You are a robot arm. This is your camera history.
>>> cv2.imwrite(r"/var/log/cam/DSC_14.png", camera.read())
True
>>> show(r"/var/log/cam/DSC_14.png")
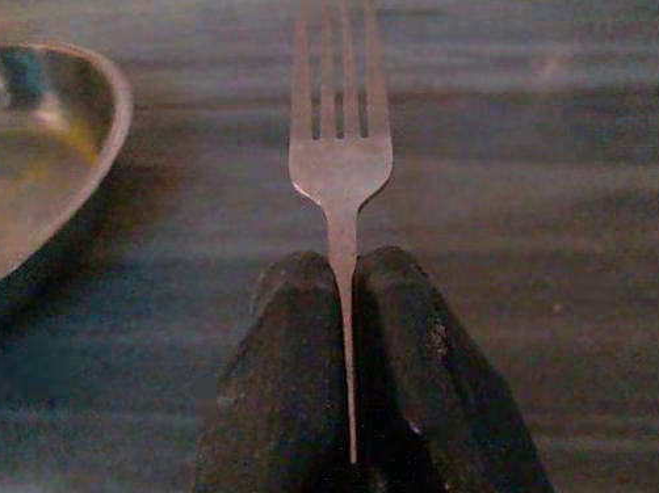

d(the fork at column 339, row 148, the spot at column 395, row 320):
0.067 metres
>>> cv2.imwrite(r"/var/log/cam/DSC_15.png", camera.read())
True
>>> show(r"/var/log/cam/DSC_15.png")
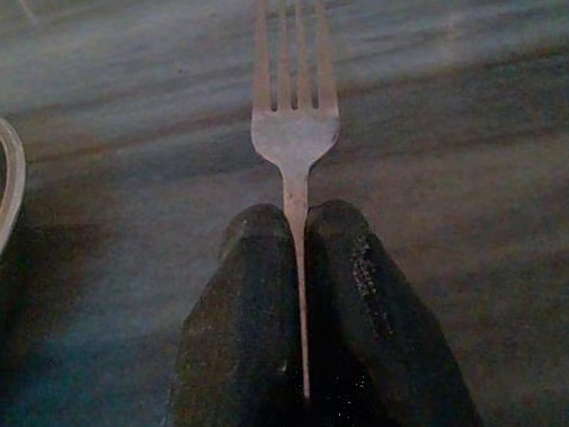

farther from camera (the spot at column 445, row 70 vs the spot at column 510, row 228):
the spot at column 445, row 70
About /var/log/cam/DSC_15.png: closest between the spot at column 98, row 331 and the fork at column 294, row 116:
the spot at column 98, row 331
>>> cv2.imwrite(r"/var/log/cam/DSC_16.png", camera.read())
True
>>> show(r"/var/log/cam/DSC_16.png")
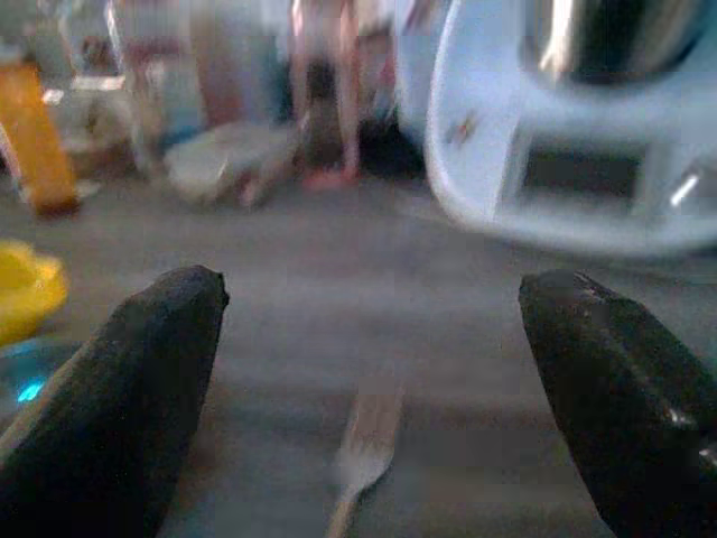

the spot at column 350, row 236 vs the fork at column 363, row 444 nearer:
the fork at column 363, row 444
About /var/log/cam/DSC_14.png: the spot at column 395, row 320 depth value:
0.072 metres
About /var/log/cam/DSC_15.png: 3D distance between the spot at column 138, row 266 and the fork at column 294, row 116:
0.062 metres
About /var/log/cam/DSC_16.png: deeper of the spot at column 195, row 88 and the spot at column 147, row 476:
the spot at column 195, row 88
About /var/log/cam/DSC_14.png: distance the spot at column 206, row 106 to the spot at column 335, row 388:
0.169 metres
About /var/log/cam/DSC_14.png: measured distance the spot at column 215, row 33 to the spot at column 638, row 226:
0.201 metres
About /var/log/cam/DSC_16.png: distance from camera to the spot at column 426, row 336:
0.289 metres
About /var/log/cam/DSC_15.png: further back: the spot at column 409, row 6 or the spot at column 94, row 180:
the spot at column 409, row 6
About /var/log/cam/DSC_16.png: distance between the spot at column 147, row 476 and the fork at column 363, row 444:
0.164 metres
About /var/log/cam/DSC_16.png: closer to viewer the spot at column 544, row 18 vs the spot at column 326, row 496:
the spot at column 326, row 496
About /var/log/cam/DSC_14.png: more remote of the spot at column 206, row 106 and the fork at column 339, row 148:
the spot at column 206, row 106
